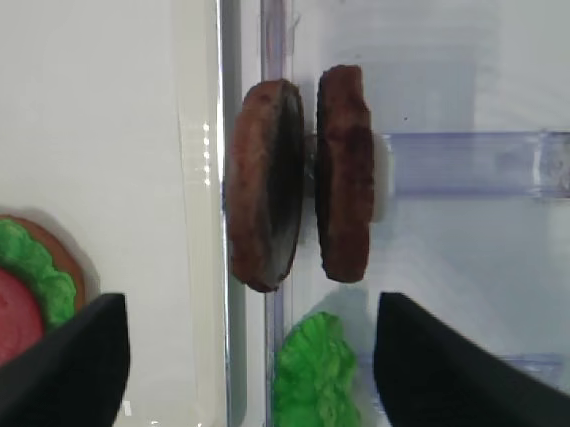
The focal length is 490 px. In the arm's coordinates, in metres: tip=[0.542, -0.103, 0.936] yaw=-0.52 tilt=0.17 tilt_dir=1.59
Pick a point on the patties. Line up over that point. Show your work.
Patties: pixel (345, 170)
Spot straight below the gripper: (264, 252)
Offset right in the image: about 0.027 m
Offset up in the image: about 0.033 m
Image right, in the arm's axes = (cos(yaw), sin(yaw)) = (cos(-0.52), sin(-0.52)) = (0.868, -0.497)
Image up, in the arm's axes = (-sin(yaw), cos(yaw)) = (0.497, 0.868)
Move = offset right * image right + offset up * image up = 0.027 * (0.868, -0.497) + 0.033 * (0.497, 0.868) = (0.040, 0.015) m
Target = tip + move = (0.542, -0.103) + (0.040, 0.015) = (0.582, -0.088) m
Distance to move = sqrt(0.040^2 + 0.015^2) = 0.043 m
Lined up to begin with (within 0.02 m)? 0.043 >= 0.02, so no
